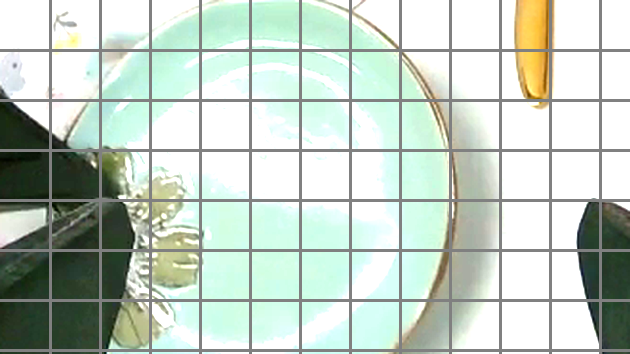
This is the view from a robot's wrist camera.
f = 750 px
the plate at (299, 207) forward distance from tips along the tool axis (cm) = 11.9
